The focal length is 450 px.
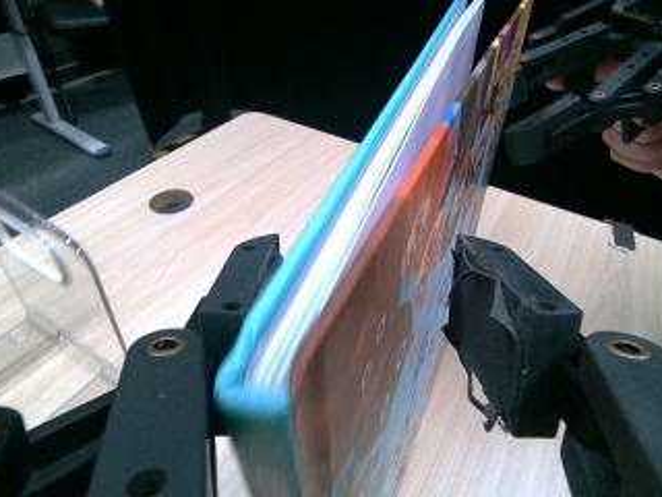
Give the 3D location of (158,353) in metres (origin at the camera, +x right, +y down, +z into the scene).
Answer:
(-0.025, 0.015, 0.066)

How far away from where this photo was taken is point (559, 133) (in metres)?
0.235

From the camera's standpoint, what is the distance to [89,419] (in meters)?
0.063

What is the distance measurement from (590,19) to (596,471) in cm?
29.8

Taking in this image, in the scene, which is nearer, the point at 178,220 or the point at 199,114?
the point at 178,220

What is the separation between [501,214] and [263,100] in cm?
129.6

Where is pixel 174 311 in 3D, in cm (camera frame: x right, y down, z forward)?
(-13.8, 5.6, 39.4)

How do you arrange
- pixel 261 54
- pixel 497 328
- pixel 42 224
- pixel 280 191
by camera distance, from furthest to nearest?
1. pixel 261 54
2. pixel 280 191
3. pixel 42 224
4. pixel 497 328

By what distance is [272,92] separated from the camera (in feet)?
5.248

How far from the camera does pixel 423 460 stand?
0.305m

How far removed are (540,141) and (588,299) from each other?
258mm

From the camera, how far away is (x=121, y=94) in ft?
7.484

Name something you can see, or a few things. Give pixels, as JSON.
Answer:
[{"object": "page block", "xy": [344, 257]}]

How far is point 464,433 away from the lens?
32.2cm

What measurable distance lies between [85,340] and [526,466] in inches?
12.73

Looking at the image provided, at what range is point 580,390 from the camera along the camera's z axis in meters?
0.066

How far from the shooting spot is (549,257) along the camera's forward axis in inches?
18.65

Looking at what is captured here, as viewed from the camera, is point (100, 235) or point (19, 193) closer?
point (100, 235)
